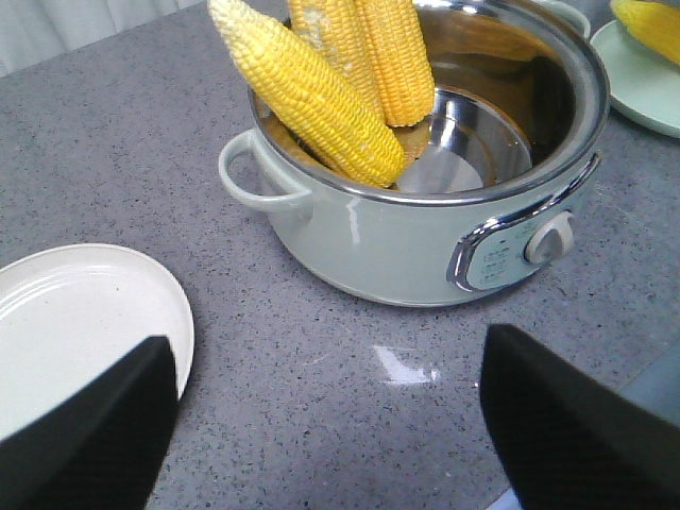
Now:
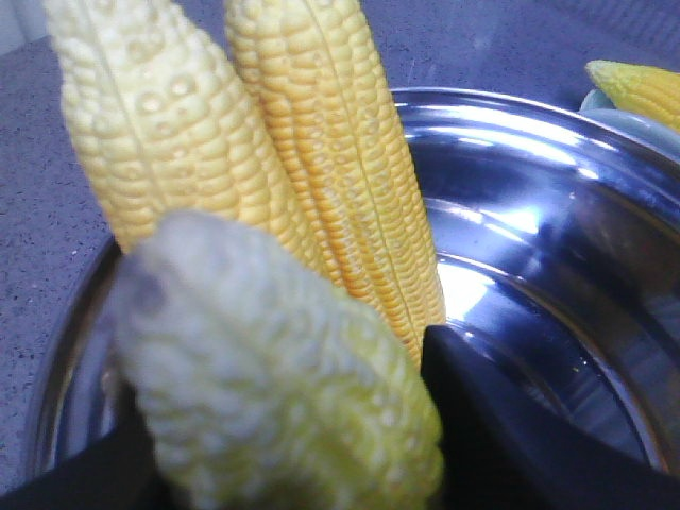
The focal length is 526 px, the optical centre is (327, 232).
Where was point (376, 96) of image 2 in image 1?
out of view
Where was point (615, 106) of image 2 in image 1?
[627, 31]
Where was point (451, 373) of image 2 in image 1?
on the gripper
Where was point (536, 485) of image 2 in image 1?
on the gripper
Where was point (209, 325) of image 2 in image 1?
out of view
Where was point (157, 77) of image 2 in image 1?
out of view
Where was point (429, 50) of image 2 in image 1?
out of view
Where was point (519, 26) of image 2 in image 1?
out of view
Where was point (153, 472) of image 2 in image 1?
on the gripper
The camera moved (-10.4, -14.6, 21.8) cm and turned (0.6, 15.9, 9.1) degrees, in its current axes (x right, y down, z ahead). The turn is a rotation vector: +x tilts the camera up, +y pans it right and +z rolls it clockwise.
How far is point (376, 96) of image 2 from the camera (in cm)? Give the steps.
Match in image 1: out of view, so can't triangulate
Depth ~ 15.8 cm
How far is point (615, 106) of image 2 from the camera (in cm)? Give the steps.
Match in image 1: (627, 31)
Lens distortion: small
Without the rotation = (627, 31) rotated by (-0.6, -15.9, -9.1) degrees = (426, 27)
Shift in x = 426 - 615 = -189 px
Pixels from centre = 426 - 327 = 99 px
Depth = (focal length * move right - pixels from centre * move ahead) / shift = (526 * (-10.4) - 99 * 21.8) / (-189) = (-5470.4 - 2158.2) / (-189) = -7628.6 / (-189) = 40.4 cm
